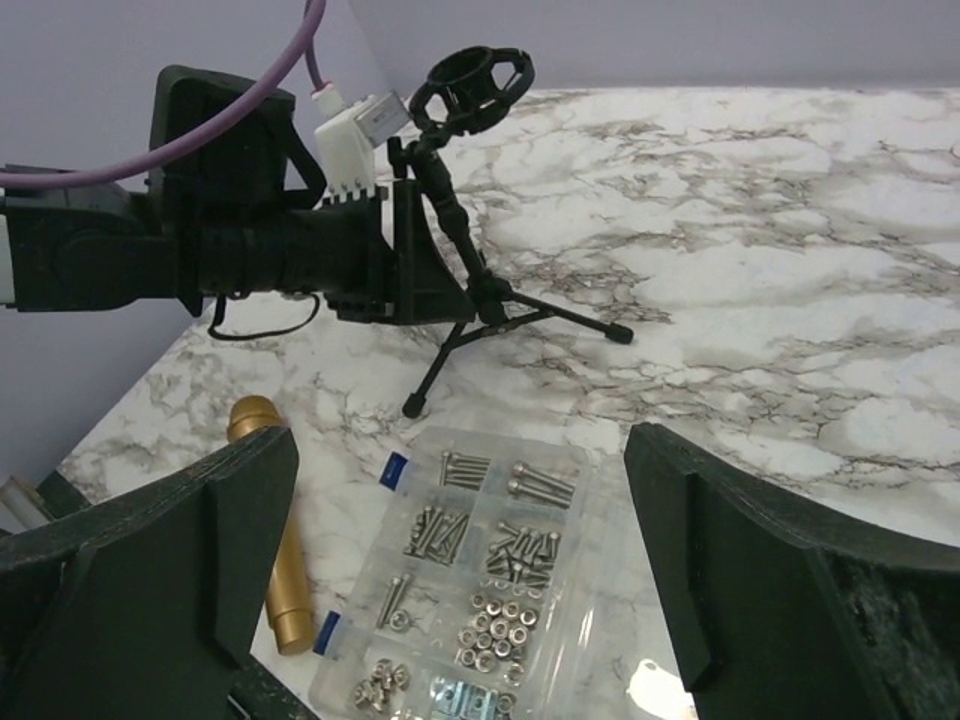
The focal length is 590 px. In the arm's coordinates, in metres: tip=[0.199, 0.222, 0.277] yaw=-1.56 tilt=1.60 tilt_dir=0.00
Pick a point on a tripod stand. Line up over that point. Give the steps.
Tripod stand: at (477, 104)
Spot straight below the gripper: (628, 683)
Gap right in the picture ≈ -0.017 m
Gap up in the picture ≈ 0.319 m
Picture right, in the arm's axes = (cos(yaw), sin(yaw)) = (cos(-1.56), sin(-1.56)) = (0.011, -1.000)
Picture up, in the arm's axes = (-sin(yaw), cos(yaw)) = (1.000, 0.011)
Move = gap right × picture right + gap up × picture up = -0.017 × (0.011, -1.000) + 0.319 × (1.000, 0.011) = (0.319, 0.021) m
Goal = tip + move = (0.199, 0.222) + (0.319, 0.021) = (0.518, 0.243) m
Distance to move = √(0.319² + 0.021²) = 0.320 m
Lined up before moving (within 0.02 m)? 0.320 ≥ 0.02, so no
